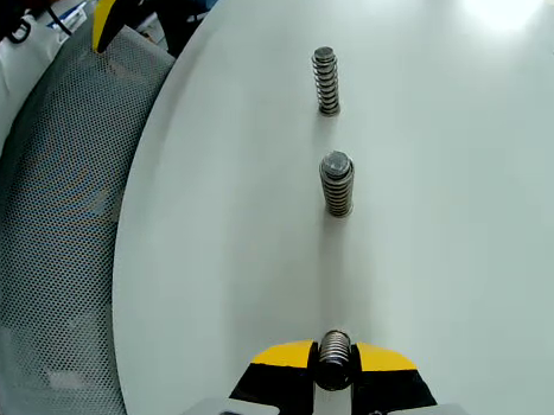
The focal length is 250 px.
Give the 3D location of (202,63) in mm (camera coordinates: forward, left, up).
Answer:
(249, 94, 165)

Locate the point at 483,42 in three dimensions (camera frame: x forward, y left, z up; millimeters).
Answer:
(176, -230, 212)

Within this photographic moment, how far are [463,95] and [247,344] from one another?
26.2cm

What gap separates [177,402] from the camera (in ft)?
0.466

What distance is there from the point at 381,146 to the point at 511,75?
203 mm

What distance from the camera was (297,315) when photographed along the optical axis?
142 mm

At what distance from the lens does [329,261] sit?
148 mm

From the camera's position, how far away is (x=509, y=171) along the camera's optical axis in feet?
0.428

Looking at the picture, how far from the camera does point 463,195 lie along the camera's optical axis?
0.137m

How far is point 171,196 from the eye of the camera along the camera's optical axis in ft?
0.638

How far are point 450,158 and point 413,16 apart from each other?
0.708ft

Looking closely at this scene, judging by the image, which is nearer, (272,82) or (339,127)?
(339,127)

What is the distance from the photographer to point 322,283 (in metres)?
0.145

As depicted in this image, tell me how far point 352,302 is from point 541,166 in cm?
20.2

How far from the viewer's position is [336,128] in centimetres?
17.6

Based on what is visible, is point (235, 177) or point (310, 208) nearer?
point (310, 208)

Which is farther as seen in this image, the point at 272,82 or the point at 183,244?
the point at 272,82

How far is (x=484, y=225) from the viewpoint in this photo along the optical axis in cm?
12.6

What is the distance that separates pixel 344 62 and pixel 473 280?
209 millimetres

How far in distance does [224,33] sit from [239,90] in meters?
0.130

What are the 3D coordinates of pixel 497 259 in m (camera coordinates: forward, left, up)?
(0.117, -0.144, -0.033)

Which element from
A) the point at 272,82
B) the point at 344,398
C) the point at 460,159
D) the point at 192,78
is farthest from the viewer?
the point at 192,78

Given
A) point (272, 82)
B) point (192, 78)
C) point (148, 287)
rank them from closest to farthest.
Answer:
point (148, 287) < point (272, 82) < point (192, 78)
